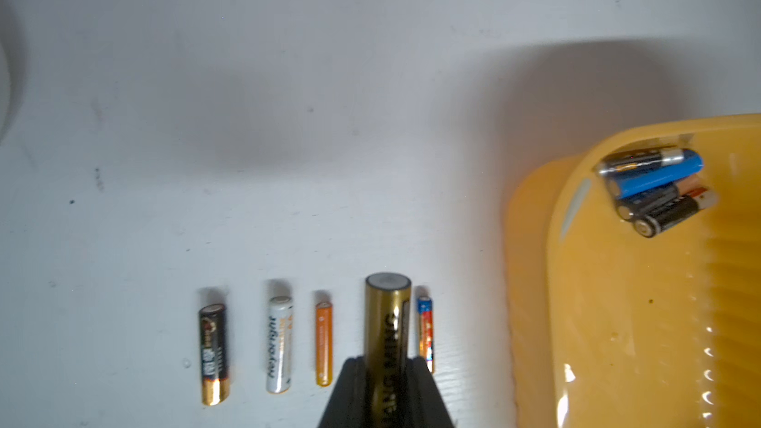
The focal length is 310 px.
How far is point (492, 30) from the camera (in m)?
0.192
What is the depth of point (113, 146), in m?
0.173
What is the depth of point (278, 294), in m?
0.184
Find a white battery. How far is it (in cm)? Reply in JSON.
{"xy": [279, 304], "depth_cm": 17.3}
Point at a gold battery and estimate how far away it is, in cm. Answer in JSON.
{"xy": [389, 287], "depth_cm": 8.0}
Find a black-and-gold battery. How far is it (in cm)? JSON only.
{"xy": [212, 316], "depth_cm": 16.9}
